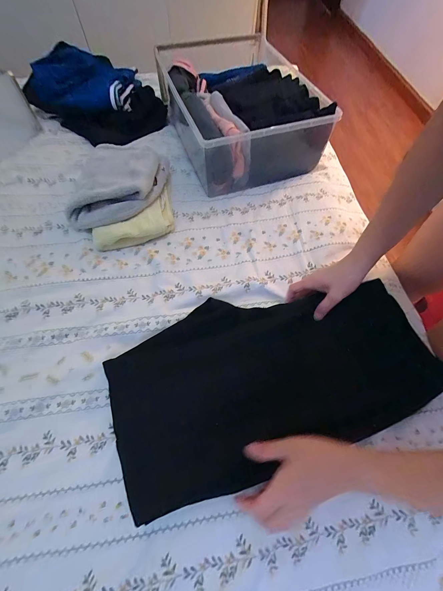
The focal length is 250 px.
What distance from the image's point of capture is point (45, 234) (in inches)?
20.40

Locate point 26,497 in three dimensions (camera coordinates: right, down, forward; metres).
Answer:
(-0.254, 0.263, 0.322)

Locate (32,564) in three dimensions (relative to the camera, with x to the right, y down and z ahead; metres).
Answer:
(-0.223, 0.317, 0.291)

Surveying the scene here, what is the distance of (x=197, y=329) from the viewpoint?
16.43 inches

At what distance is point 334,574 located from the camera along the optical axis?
295 millimetres

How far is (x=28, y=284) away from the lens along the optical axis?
45.7 cm

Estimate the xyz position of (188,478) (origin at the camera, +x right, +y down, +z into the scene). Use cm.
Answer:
(-4.4, 24.6, 33.1)

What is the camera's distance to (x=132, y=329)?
16.55 inches

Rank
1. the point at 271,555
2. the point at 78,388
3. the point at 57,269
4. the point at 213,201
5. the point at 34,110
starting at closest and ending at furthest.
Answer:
1. the point at 271,555
2. the point at 78,388
3. the point at 57,269
4. the point at 213,201
5. the point at 34,110

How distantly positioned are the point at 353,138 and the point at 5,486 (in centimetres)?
238.1

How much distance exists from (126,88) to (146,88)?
0.10 m

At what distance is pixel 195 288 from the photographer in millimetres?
464

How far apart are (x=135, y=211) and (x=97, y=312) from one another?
8.43 inches

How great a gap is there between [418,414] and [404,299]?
0.21 meters

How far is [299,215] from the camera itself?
556 millimetres

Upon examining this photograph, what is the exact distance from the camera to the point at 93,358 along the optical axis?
0.40m

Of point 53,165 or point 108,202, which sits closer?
point 108,202

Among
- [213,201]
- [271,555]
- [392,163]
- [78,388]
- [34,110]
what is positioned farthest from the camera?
[392,163]

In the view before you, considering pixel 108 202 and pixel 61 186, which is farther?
pixel 61 186

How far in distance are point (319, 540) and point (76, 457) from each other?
13.16 inches

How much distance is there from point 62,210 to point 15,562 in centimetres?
57.7

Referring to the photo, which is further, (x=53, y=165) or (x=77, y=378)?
(x=53, y=165)

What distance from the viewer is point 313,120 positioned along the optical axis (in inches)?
20.04
